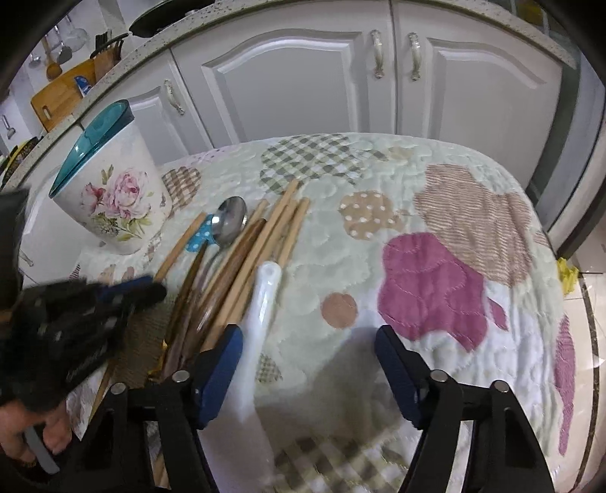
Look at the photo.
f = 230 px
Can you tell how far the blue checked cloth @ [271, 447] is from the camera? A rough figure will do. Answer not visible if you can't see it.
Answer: not visible
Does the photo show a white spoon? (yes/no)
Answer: yes
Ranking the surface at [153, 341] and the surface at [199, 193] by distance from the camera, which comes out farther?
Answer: the surface at [199, 193]
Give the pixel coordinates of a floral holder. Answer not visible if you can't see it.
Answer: [109, 197]
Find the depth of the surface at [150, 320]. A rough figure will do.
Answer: roughly 0.15 m
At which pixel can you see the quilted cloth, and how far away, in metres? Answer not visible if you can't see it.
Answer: [436, 227], 0.15 m
